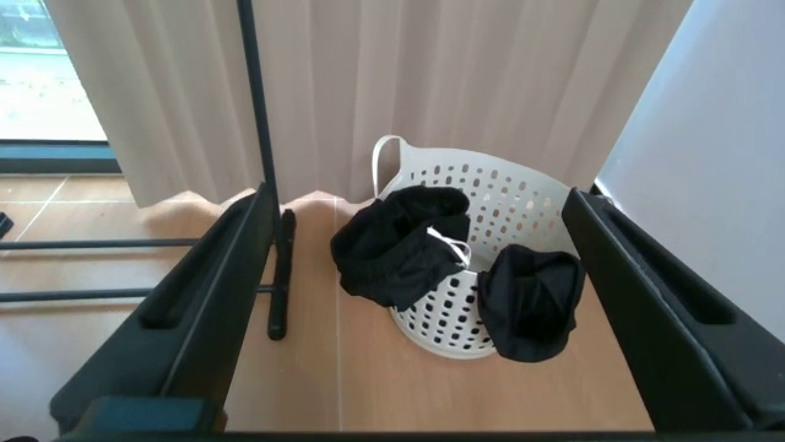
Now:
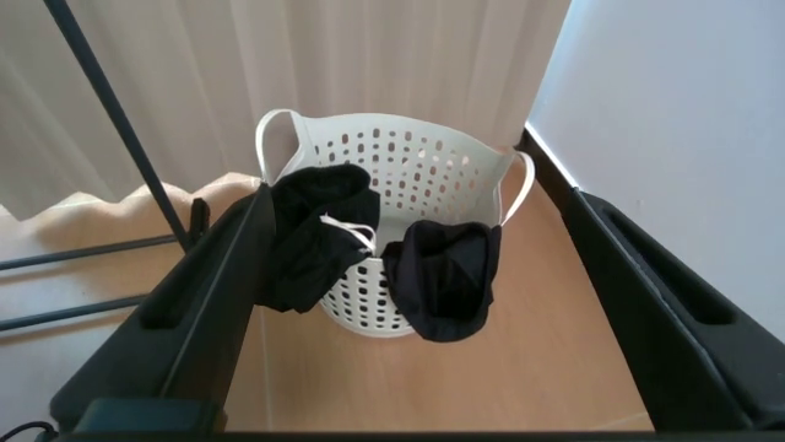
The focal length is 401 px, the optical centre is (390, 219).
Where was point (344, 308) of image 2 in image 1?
[422, 322]
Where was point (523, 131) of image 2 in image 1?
[592, 187]
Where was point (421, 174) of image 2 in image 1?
[500, 211]
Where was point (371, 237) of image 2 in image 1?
[466, 253]
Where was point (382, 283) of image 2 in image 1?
[469, 297]
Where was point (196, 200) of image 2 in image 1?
[287, 211]
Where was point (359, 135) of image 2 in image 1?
[450, 168]
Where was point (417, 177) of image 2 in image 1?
[496, 213]
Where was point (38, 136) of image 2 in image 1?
[173, 139]
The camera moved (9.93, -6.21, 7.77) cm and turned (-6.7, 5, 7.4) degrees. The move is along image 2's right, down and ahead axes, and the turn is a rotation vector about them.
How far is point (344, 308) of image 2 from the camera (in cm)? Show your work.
Match in image 1: (422, 322)
Lens distortion: small
Corrected for the turn = (422, 322) rotated by (6.7, -5, -7.4) degrees = (396, 270)
Parallax in x = 396 - 344 = 52 px
Pixels from centre = 396 - 390 = 6 px
Depth = (focal length * move right - pixels from centre * move ahead) / parallax = (401 * 9.93 - 6 * 7.77) / 52 = (3981.93 - 46.62) / 52 = 3935.31 / 52 = 75.7 cm
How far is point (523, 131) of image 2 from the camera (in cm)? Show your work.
Match in image 1: (592, 187)
Lens distortion: small
Corrected for the turn = (592, 187) rotated by (6.7, -5, -7.4) degrees = (545, 118)
Parallax in x = 545 - 523 = 22 px
Pixels from centre = 545 - 390 = 155 px
Depth = (focal length * move right - pixels from centre * move ahead) / parallax = (401 * 9.93 - 155 * 7.77) / 22 = (3981.93 - 1204.35) / 22 = 2777.58 / 22 = 126.3 cm
